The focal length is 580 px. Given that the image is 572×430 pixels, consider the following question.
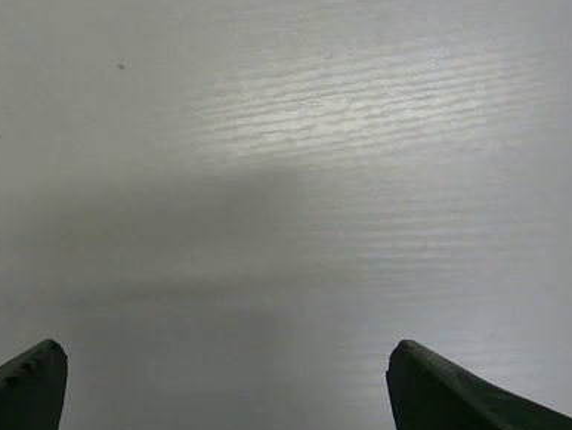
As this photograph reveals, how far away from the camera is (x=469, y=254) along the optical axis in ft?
0.751

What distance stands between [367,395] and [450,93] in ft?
0.396

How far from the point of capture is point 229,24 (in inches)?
8.64

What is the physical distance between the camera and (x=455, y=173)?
0.743 feet

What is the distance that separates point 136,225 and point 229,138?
49 millimetres

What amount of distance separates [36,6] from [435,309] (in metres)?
0.191

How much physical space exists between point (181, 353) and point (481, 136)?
0.142m

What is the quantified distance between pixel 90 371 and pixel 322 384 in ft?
0.311

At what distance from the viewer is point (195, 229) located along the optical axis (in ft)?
0.735

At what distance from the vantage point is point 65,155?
220mm

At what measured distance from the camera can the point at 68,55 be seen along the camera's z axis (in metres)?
0.218

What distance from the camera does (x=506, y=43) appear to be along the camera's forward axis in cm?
22.4

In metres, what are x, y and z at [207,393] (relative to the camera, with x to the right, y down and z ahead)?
(-0.032, 0.073, 0.230)

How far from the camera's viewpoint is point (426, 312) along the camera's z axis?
0.755ft

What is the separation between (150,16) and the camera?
21.8cm

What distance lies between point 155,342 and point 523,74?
172 mm

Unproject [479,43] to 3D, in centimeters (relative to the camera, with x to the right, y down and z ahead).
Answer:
(7.0, -6.2, 22.4)

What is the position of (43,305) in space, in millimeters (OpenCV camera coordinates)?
(-98, 36, 224)
